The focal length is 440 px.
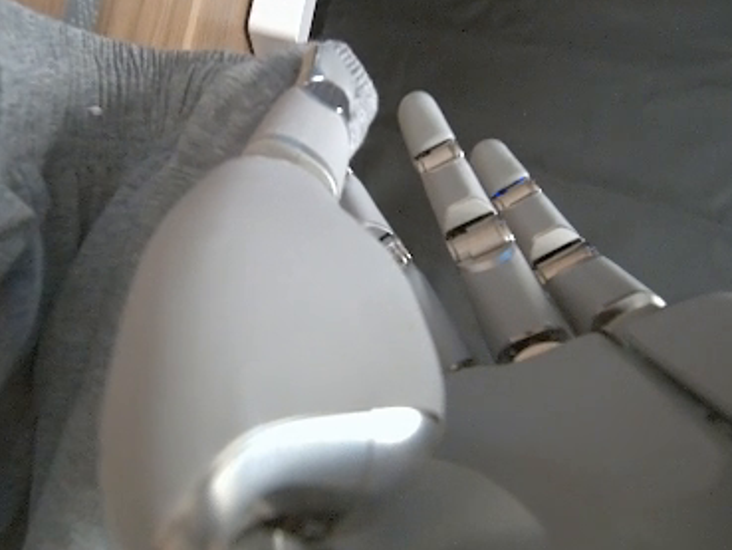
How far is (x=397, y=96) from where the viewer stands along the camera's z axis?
16.94 inches

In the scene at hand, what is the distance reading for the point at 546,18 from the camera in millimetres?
434

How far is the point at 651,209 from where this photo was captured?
43.2 cm

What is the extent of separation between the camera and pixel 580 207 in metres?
0.43

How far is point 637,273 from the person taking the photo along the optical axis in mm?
429

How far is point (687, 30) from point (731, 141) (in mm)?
105

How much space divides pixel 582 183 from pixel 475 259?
1.184ft

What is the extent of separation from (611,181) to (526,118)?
0.313 feet

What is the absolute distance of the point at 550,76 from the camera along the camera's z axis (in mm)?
432

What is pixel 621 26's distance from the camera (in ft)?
1.43

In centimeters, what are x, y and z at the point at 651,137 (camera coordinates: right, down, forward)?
(26.5, -11.8, 43.5)

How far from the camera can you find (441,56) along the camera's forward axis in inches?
17.07

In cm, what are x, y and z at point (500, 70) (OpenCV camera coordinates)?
(12.7, -18.0, 43.2)

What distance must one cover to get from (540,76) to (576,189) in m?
0.10

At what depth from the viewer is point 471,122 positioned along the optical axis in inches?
16.88

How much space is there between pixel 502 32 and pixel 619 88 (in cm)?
11.9

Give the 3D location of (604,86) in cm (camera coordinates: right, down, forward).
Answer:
(22.2, -16.4, 43.4)
